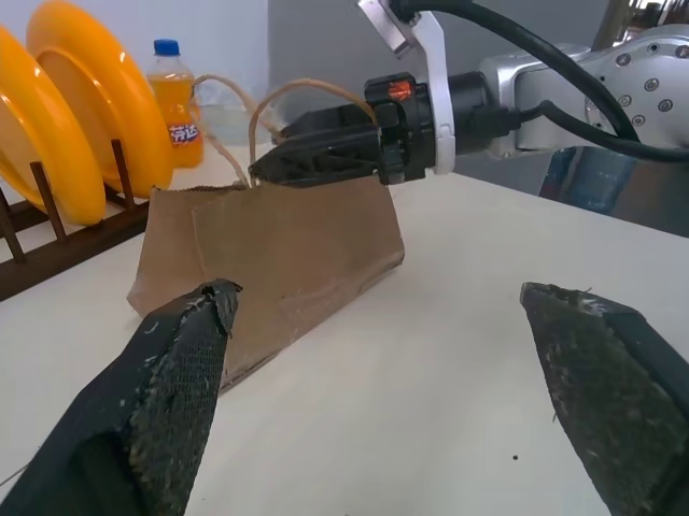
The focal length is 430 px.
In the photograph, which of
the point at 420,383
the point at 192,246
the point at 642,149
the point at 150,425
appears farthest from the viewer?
the point at 420,383

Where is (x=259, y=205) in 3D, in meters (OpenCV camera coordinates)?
(-0.052, -0.035, 0.265)

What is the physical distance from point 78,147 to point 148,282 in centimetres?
13.0

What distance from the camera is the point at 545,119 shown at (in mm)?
216

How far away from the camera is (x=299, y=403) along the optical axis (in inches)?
11.12

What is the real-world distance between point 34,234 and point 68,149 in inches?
6.39

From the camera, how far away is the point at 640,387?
0.208 feet

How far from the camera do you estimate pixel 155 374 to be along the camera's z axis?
63 mm

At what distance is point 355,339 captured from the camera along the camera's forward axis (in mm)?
336

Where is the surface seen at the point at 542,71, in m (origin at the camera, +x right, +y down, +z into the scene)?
(0.100, -0.095, 0.208)

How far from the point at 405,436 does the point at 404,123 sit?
189 millimetres

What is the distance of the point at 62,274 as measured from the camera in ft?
1.241

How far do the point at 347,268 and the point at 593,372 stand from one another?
276mm

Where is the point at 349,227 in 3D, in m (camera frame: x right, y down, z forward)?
(0.005, -0.027, 0.334)

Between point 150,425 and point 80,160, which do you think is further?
point 80,160

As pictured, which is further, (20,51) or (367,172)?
(20,51)

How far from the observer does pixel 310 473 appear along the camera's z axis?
0.242 meters

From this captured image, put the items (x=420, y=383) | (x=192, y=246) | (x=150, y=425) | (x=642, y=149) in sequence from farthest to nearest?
(x=420, y=383) > (x=192, y=246) > (x=642, y=149) > (x=150, y=425)

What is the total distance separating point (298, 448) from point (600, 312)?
220 millimetres

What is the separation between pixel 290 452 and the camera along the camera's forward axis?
0.253 meters

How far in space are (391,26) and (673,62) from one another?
131mm

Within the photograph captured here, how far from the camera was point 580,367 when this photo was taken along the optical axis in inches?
3.07

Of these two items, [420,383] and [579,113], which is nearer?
[579,113]
